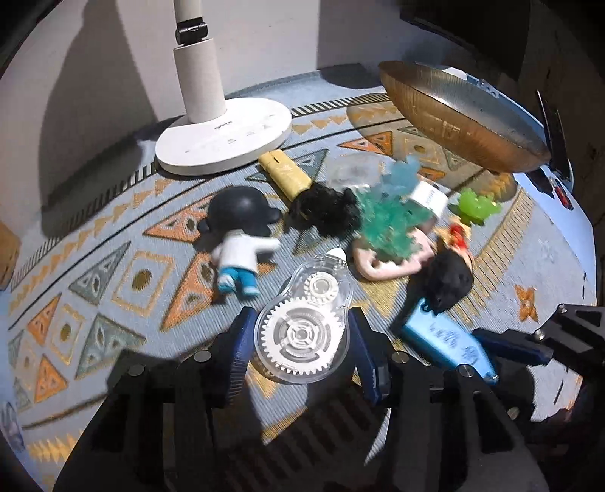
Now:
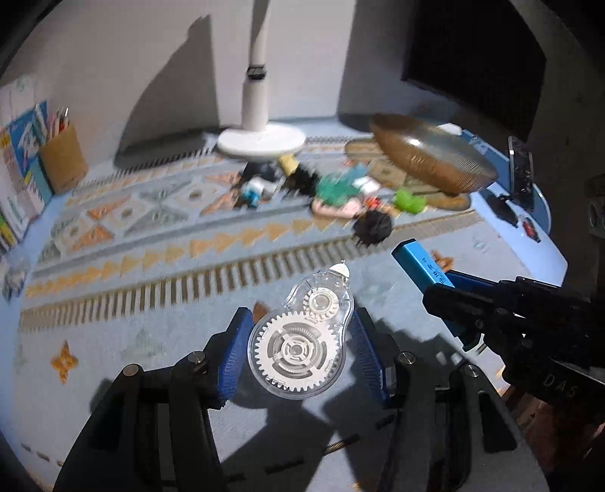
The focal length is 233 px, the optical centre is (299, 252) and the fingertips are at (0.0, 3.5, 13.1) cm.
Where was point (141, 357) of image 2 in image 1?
out of view
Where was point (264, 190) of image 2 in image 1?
[259, 251]
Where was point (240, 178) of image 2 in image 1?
[205, 222]
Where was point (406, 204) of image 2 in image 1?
[476, 213]
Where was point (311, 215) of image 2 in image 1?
[358, 284]
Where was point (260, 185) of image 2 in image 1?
[249, 250]
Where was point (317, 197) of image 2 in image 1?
[362, 244]
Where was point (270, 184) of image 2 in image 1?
[267, 239]
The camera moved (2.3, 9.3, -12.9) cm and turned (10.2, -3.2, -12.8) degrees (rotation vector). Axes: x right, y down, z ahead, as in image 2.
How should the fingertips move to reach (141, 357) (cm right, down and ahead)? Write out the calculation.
Match in image 1: out of view, so can't triangulate
Estimated depth ≈ 13.3 cm
Right of the camera ≈ -12.0 cm
Down from the camera ≈ 8.0 cm
From the fingertips = (right, down, depth) - fingertips = (-12.0, 8.0, 13.3) - (0.0, 3.5, 13.1) = (-12.0, 4.5, 0.2) cm
Between the fingers? no
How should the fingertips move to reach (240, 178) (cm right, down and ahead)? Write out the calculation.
Match in image 1: (205, 222)
Lens distortion: small
Without the rotation = (205, 222) rotated by (-10.2, 3.2, 12.8) degrees = (225, 246)
Disparity in y = 246 - 178 = 68 px
Pixels from centre = 246 - 252 = -6 px
Depth = (focal length * move down - pixels from centre * move ahead) / disparity = (233 * 9.3 - (-6) * (-12.9)) / 68 = (2166.9 - 77.4) / 68 = 2089.5 / 68 = 30.7 cm
Right of the camera ≈ -8.3 cm
Down from the camera ≈ -10.4 cm
From the fingertips = (right, down, depth) - fingertips = (-8.3, -10.4, 30.7) - (0.0, 3.5, 13.1) = (-8.3, -13.9, 17.6) cm
Between the fingers? no
